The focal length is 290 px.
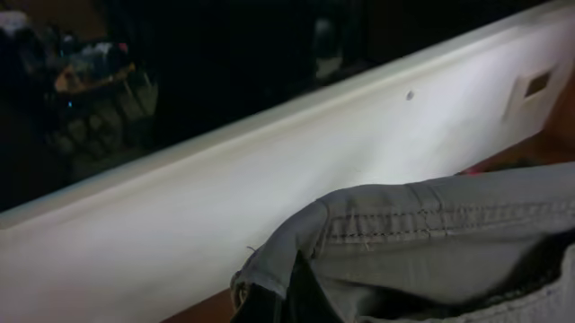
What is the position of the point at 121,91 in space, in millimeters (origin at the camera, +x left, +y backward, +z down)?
(261, -453, -110)

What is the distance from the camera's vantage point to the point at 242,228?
616 millimetres

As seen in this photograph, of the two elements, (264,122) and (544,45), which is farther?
(544,45)

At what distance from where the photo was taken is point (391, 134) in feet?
2.112

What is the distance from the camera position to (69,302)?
0.540 meters

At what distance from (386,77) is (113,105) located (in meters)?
0.478

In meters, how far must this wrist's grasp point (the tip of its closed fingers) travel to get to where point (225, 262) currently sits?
0.606

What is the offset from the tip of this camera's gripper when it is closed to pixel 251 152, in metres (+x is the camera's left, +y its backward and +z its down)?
(0.065, -0.428, -0.050)

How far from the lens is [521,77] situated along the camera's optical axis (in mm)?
721

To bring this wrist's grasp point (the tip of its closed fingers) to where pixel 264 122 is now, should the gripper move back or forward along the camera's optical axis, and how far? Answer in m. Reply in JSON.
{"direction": "forward", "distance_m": 0.412}

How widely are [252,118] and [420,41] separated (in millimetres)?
393

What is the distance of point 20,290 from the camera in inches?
19.17

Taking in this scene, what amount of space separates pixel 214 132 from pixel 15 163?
0.301 metres

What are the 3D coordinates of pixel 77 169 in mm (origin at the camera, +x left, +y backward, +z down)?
(340, -467, 11)

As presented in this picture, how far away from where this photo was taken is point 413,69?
568 millimetres

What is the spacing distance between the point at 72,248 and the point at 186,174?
0.227 metres

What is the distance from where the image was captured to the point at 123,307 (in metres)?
0.603

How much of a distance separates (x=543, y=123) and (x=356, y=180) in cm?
69.1

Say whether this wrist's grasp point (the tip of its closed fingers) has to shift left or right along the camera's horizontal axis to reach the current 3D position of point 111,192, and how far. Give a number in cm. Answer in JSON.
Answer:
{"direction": "left", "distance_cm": 27.9}

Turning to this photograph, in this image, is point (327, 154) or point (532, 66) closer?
point (327, 154)

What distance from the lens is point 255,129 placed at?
502 millimetres

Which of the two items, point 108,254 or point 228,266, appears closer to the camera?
point 108,254

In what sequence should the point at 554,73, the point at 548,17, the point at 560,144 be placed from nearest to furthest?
the point at 548,17 → the point at 554,73 → the point at 560,144

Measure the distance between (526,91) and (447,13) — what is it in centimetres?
36.5

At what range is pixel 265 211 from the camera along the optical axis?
0.618m

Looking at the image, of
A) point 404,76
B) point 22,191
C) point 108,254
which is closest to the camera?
point 22,191

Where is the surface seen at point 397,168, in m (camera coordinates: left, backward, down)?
(-0.271, -0.722, 0.015)
